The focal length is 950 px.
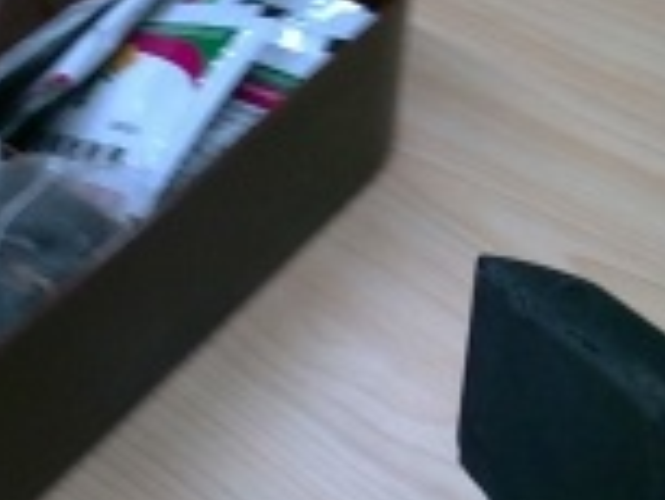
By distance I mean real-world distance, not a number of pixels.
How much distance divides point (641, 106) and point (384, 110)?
0.288ft

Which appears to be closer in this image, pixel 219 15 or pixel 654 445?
pixel 654 445

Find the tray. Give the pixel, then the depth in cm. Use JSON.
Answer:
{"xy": [189, 236], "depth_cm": 21.9}

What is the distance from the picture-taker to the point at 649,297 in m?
0.271

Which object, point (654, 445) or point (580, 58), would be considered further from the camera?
point (580, 58)

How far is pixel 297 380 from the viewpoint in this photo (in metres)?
0.251

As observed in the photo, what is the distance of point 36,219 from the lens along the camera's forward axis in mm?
210

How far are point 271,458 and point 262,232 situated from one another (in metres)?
0.058

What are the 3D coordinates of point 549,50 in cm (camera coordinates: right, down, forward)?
(6.9, -6.6, 33.4)

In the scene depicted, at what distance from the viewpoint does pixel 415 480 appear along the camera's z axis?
235 mm

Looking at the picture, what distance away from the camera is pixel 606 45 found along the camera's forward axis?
1.098ft

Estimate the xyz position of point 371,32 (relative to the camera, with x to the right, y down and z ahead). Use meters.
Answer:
(0.009, -0.055, 0.247)

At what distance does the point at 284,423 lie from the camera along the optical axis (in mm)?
242

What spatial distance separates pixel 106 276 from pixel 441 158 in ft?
0.442

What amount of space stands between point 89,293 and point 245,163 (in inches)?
2.02

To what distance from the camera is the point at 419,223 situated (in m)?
0.285

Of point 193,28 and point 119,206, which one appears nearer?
point 119,206

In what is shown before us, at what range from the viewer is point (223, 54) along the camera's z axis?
25.4cm
